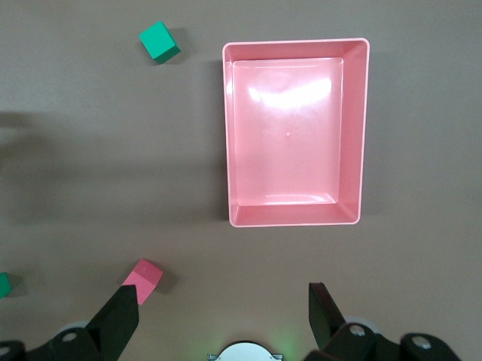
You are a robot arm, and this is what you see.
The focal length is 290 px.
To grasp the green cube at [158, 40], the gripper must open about 5.0 cm.
